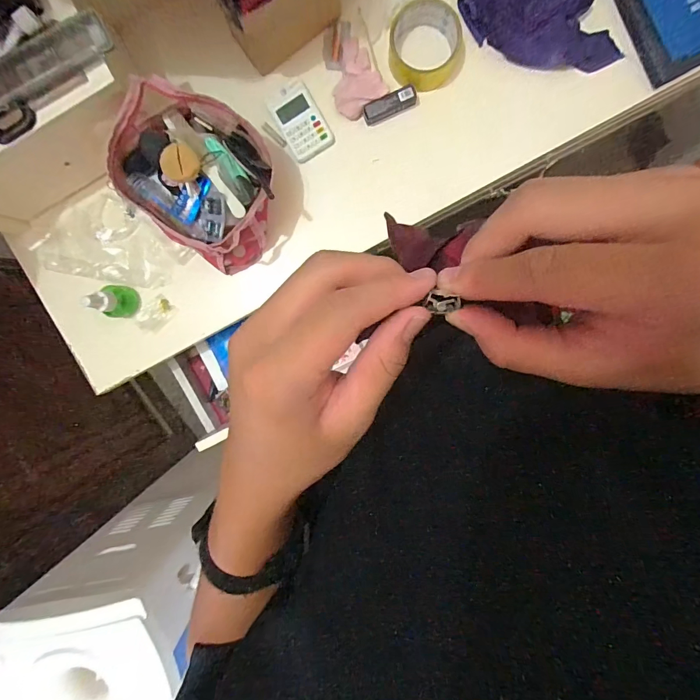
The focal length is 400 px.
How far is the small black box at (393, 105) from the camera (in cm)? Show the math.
Endpoints: (363, 117), (416, 93)
Actual size ≈ 7.4 cm
Apparent size = √((416 − 363)² + (117 − 93)²) = 58 px
Depth = focal length × actual size ÷ apparent size = 400 × 7.4 ÷ 58 = 51.0 cm
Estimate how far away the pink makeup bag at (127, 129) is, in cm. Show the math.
Endpoints: (216, 100), (218, 270)
Actual size ≈ 20.7 cm
Apparent size = √((218 − 216)² + (270 − 100)²) = 170 px
Depth = focal length × actual size ÷ apparent size = 400 × 20.7 ÷ 170 = 48.7 cm
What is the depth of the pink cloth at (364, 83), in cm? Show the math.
Endpoints: (354, 36), (354, 120)
Actual size ≈ 10.7 cm
Apparent size = 120 − 36 = 84 px
Depth = focal length × actual size ÷ apparent size = 400 × 10.7 ÷ 84 = 51.0 cm
